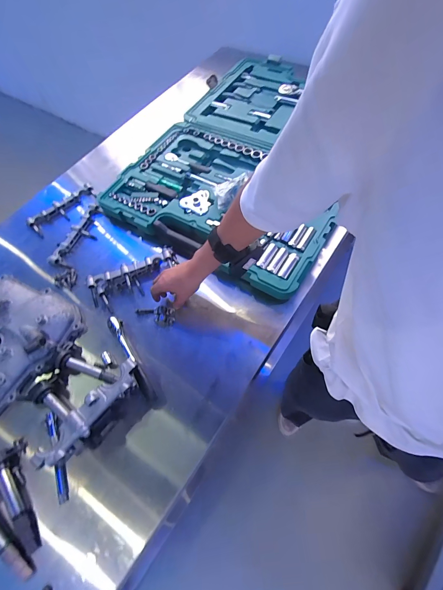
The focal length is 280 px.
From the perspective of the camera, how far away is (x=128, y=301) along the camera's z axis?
633 mm

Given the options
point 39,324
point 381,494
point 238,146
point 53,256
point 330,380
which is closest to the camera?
point 330,380

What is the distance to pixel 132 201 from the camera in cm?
70.9

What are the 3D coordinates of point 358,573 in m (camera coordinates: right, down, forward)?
(0.501, 1.019, 1.035)

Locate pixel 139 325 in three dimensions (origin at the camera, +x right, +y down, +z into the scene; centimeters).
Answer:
(-17.5, 6.5, 60.2)

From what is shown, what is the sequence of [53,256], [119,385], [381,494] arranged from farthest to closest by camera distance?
1. [381,494]
2. [53,256]
3. [119,385]

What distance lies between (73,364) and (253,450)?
3.466 feet

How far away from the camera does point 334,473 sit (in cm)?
122.3

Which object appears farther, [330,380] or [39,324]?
[39,324]

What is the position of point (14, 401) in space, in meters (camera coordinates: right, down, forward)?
(-0.396, 0.203, 0.543)

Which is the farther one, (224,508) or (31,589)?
(224,508)

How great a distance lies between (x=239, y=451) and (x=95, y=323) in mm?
1029

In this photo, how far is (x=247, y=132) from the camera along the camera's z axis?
2.620ft

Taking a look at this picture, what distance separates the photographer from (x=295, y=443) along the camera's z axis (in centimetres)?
129.4

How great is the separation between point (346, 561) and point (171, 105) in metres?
1.846

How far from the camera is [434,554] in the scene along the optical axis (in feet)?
2.819

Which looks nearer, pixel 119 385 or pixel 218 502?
pixel 119 385

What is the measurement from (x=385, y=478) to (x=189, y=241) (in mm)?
1259

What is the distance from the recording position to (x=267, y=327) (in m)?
0.583

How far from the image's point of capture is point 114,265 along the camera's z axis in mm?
705

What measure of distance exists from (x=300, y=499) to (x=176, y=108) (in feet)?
5.518

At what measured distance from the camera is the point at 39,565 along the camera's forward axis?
0.432m

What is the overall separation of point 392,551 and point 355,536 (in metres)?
0.126
